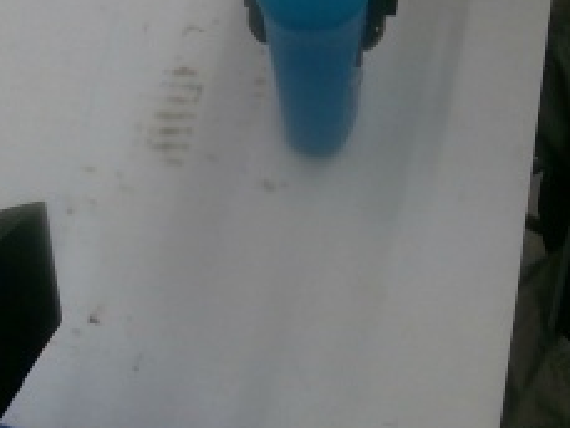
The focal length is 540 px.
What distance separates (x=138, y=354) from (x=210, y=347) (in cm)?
4.7

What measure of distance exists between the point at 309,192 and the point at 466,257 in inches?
4.17

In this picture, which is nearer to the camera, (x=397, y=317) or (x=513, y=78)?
(x=397, y=317)

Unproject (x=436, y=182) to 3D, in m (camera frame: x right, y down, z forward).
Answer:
(0.097, -0.020, 0.355)

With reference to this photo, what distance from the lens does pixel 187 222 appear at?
14.06 inches

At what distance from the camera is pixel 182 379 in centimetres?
33.7

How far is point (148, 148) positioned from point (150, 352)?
0.450ft

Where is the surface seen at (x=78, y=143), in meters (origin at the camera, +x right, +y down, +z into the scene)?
(-0.147, -0.050, 0.373)

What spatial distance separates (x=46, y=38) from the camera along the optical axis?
15.38 inches

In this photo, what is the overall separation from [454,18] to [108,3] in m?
0.25

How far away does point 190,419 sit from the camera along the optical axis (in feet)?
1.09

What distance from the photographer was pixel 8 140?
14.81 inches

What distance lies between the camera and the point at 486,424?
32.4 cm

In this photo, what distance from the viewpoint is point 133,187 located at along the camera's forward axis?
14.34 inches

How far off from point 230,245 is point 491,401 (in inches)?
7.21

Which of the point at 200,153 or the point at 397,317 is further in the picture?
the point at 200,153

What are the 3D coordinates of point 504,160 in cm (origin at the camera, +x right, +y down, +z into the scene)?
(14.0, -3.4, 35.6)

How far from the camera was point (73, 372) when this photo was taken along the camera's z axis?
13.41 inches

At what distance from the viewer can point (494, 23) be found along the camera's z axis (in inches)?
14.75

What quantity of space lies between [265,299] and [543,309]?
269 mm

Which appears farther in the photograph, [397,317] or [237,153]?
[237,153]
